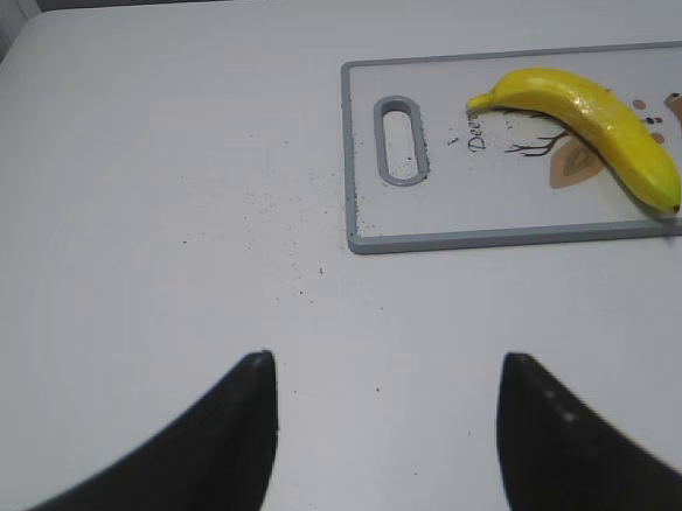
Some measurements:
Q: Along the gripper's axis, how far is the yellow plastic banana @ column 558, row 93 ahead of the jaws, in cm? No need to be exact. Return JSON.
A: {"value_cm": 38}
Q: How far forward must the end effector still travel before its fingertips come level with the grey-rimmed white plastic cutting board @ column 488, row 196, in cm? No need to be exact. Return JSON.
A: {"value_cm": 33}
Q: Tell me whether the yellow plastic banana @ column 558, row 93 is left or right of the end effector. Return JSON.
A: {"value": "right"}
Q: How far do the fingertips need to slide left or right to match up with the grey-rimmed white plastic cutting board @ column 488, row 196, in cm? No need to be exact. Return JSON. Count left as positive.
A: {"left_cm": -8}
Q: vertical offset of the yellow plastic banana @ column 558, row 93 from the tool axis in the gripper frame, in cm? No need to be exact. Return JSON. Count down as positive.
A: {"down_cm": -2}
